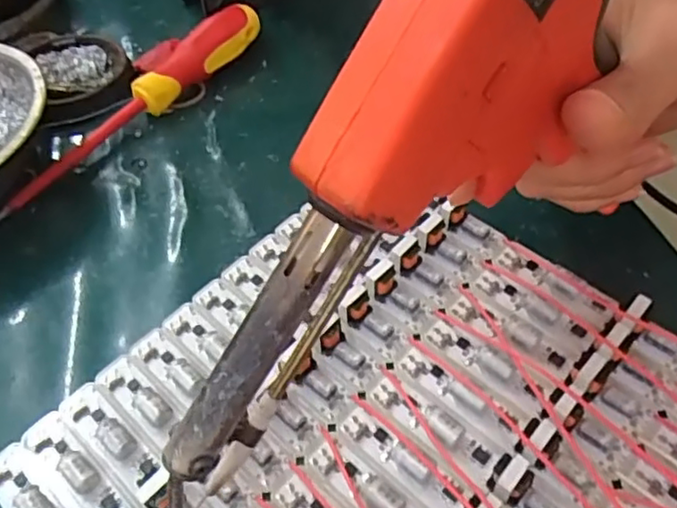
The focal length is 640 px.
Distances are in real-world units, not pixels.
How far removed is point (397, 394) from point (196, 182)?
137 mm

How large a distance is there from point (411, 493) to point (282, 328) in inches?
3.10

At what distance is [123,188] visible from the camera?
0.947 ft

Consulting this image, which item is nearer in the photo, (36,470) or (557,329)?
(36,470)

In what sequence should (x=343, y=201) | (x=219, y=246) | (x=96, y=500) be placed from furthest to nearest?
(x=219, y=246), (x=96, y=500), (x=343, y=201)

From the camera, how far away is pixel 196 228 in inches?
10.78

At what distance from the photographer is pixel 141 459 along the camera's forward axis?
8.28 inches

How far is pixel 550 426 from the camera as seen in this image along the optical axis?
201 millimetres

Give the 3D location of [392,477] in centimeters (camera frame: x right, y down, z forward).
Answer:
(1.6, 7.0, 20.6)

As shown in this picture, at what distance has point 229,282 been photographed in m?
0.251

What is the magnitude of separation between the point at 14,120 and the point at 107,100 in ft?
0.153

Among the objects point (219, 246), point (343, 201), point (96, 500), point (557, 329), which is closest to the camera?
point (343, 201)

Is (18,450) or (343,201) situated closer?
(343,201)

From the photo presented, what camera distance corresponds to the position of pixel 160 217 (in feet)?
0.914

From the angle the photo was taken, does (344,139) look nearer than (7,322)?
Yes

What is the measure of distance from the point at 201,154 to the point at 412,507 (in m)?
0.183

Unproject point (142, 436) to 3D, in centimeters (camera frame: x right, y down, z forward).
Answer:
(-6.6, 6.1, 21.4)

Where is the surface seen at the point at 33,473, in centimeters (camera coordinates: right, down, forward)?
(-10.0, 7.1, 20.7)

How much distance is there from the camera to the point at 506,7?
136mm

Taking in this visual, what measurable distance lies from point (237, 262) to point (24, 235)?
0.326ft

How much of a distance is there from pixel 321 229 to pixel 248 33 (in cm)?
21.8

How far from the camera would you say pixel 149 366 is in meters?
0.231

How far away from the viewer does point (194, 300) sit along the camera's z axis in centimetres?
24.7
